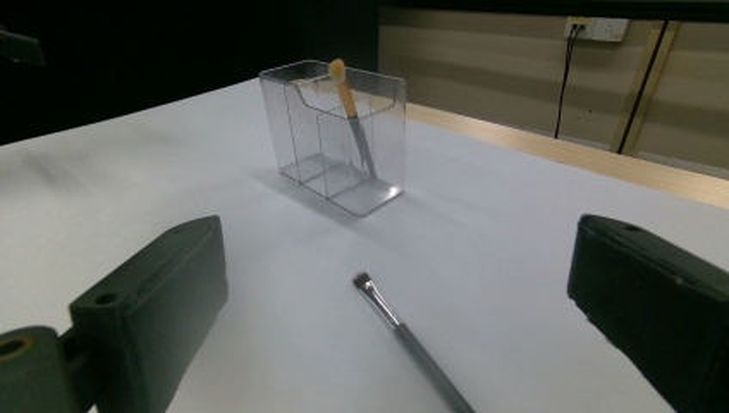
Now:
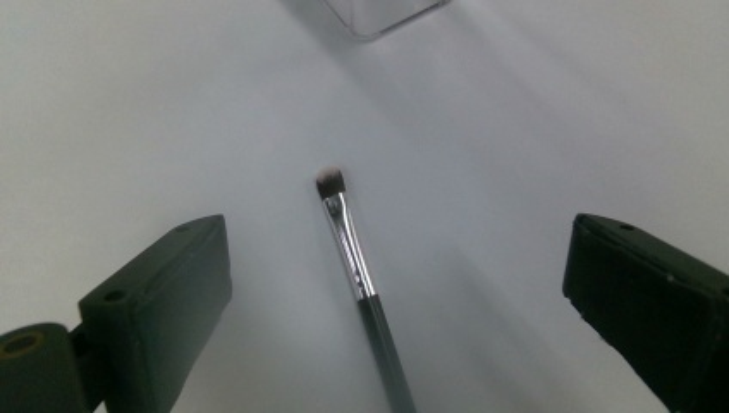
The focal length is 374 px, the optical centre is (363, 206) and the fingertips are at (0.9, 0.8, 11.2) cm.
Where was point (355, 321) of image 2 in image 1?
[394, 345]
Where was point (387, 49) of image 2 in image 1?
[375, 219]
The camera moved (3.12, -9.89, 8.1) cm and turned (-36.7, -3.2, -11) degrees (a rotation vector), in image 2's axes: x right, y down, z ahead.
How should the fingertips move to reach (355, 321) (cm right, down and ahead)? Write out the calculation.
Same point in image 1: (394, 345)
Lens distortion: small
With the camera's turn undone = (394, 345) rotated by (36.7, 3.2, 11) degrees = (411, 104)
Parallax in y = 104 − 321 = -217 px
Pixels from centre = 104 − 206 = -102 px
Depth = (focal length × move down − pixels from centre × move ahead) ÷ parallax = (374 × (-9.89) − (-102) × 8.1) ÷ (-217) = (-3698.86 − (-826.2)) ÷ (-217) = -2872.66 ÷ (-217) = 13.2 cm
Right of the camera = (x − centre x) × depth ÷ focal length = (355 − 363) × 13.2 ÷ 374 = -0.3 cm
Down from the camera = (y − centre y) × depth ÷ focal length = (321 − 206) × 13.2 ÷ 374 = 4.1 cm
From the fingertips = (right, down, depth) − fingertips = (-0.3, 4.1, 13.2) − (0.9, 0.8, 11.2) = (-1.2, 3.3, 2.0) cm
Between the fingers? no
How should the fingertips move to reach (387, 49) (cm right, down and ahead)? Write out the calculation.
Same point in image 1: (375, 219)
Lens distortion: small
With the camera's turn undone = (375, 219) rotated by (36.7, 3.2, 11) degrees = (425, -46)
Parallax in y = -46 − 49 = -95 px
Pixels from centre = -46 − 206 = -252 px
Depth = (focal length × move down − pixels from centre × move ahead) ÷ parallax = (374 × (-9.89) − (-252) × 8.1) ÷ (-95) = (-3698.86 − (-2041.2)) ÷ (-95) = -1657.66 ÷ (-95) = 17.4 cm
Right of the camera = (x − centre x) × depth ÷ focal length = (387 − 363) × 17.4 ÷ 374 = 1.1 cm
Down from the camera = (y − centre y) × depth ÷ focal length = (49 − 206) × 17.4 ÷ 374 = -7.3 cm
From the fingertips = (right, down, depth) − fingertips = (1.1, -7.3, 17.4) − (0.9, 0.8, 11.2) = (0.2, -8.1, 6.2) cm
Between the fingers? no
